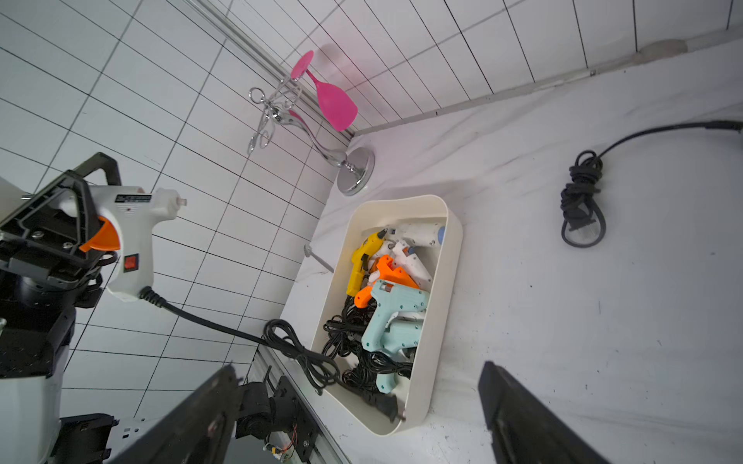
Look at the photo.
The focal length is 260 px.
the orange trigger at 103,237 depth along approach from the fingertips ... 16.0 centimeters.
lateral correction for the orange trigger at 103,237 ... Left.
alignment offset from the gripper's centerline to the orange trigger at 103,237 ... Left by 25.5 centimeters; down by 3.0 centimeters.
